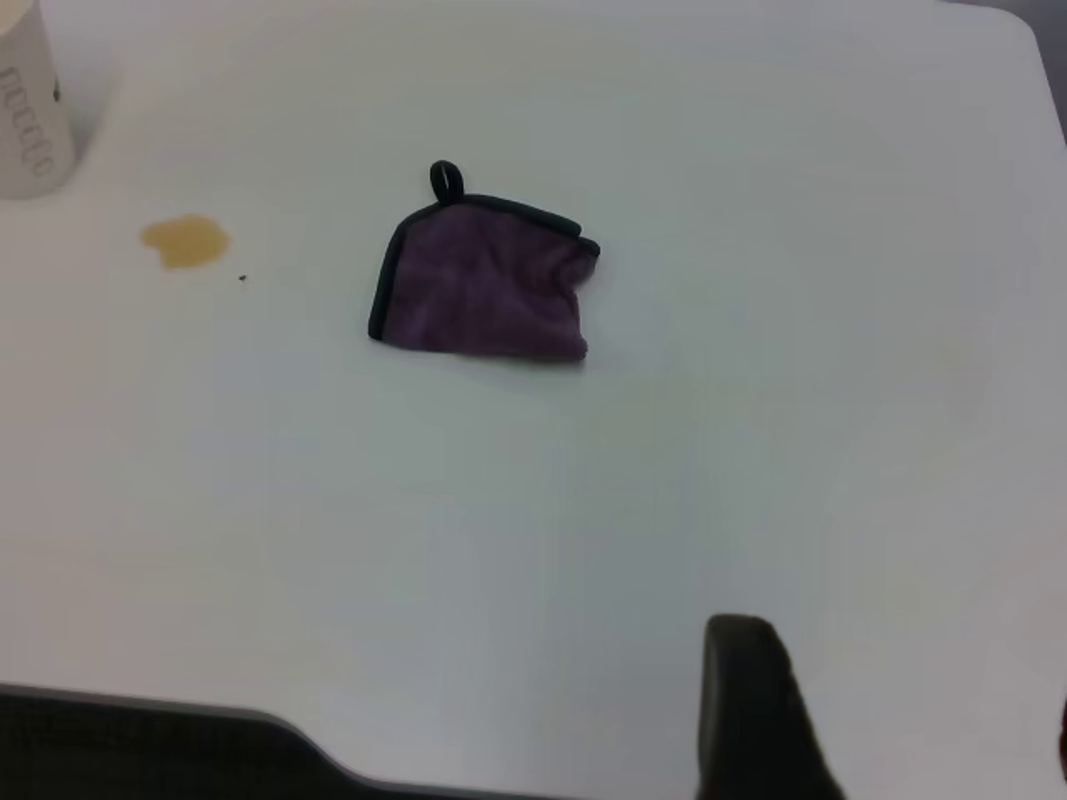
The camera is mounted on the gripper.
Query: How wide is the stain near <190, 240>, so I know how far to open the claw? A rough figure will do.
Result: Around 4 centimeters, I'd say.
